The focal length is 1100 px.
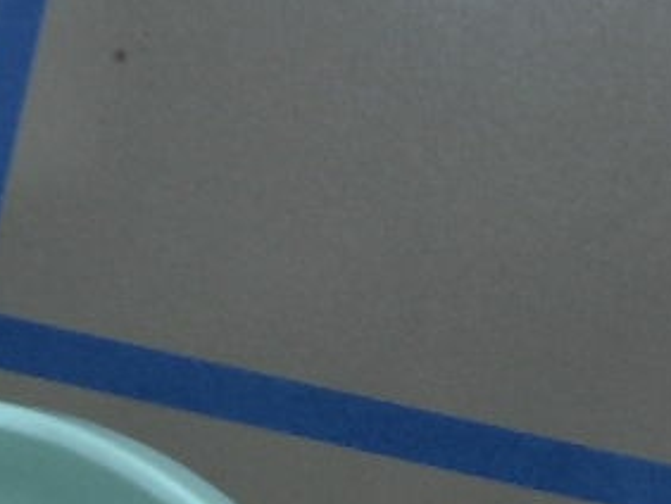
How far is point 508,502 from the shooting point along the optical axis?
8.00 inches

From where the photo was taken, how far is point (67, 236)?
0.662ft

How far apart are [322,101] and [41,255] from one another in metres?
0.059

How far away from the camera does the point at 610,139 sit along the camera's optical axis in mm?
207

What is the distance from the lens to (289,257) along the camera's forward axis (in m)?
0.203

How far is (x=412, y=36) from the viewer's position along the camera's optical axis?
206mm

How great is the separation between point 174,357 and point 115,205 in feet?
0.099

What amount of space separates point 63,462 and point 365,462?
5.6 centimetres

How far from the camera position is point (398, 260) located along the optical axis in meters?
0.204

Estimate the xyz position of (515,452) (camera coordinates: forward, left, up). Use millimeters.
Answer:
(204, -33, -37)

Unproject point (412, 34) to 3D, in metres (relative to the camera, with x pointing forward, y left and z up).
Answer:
(0.206, -0.014, 0.040)

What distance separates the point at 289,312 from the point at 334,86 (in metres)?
0.043

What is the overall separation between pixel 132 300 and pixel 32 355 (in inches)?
0.82

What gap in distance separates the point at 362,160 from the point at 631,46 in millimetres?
54

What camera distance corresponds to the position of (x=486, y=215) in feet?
0.674

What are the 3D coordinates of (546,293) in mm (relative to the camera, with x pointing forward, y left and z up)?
(205, -39, -8)

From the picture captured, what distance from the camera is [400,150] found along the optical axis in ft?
0.674

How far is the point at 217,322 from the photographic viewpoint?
0.664 feet
